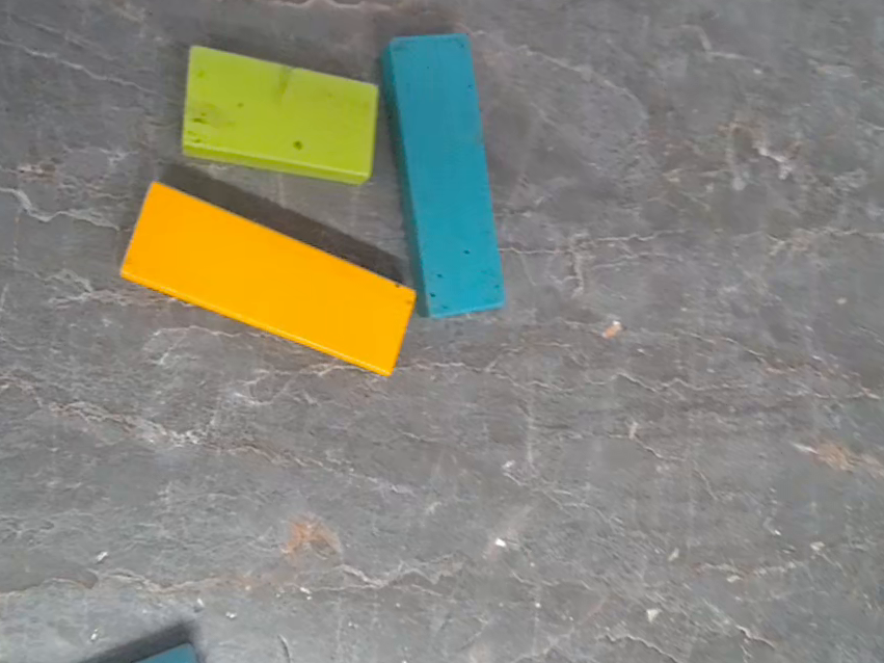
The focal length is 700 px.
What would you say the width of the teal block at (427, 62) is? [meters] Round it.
0.03 m.

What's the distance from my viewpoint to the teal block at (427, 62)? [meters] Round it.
0.24 m.

